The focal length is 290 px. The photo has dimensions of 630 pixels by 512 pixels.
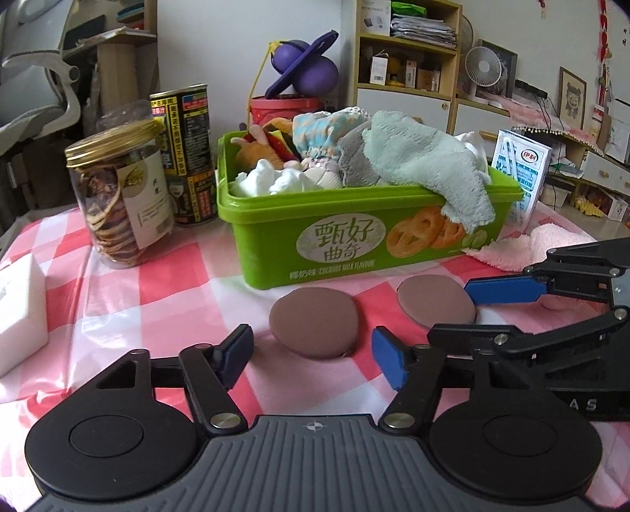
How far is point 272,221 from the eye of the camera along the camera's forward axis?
6.17 inches

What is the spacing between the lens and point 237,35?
90.4 centimetres

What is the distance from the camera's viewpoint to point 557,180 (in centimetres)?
105.8

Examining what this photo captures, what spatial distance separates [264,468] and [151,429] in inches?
1.09

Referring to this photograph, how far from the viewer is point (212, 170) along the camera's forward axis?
0.256 metres

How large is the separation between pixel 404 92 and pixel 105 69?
1114mm

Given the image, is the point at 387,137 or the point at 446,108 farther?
the point at 446,108

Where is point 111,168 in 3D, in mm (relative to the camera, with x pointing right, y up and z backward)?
(-146, 71, -167)

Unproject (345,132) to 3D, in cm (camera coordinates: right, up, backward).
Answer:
(2.7, 11.4, -23.3)

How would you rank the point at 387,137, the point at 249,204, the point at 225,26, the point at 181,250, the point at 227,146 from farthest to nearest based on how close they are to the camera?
1. the point at 225,26
2. the point at 227,146
3. the point at 181,250
4. the point at 387,137
5. the point at 249,204

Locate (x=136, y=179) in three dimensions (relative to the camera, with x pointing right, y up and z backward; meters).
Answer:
(-0.133, 0.065, -0.185)

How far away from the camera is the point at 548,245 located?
0.579 feet

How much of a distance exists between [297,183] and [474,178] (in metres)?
0.101

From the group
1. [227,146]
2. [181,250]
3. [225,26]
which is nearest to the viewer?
[181,250]

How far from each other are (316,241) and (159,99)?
180 millimetres

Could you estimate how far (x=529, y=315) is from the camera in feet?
0.566

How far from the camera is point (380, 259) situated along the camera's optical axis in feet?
0.678

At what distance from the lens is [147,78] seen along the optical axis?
98.3 cm

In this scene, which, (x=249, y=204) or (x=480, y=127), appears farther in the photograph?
(x=480, y=127)

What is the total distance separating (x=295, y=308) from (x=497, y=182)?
22.2cm

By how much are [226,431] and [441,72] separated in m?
1.268

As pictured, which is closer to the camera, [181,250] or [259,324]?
[259,324]

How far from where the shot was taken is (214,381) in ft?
0.254
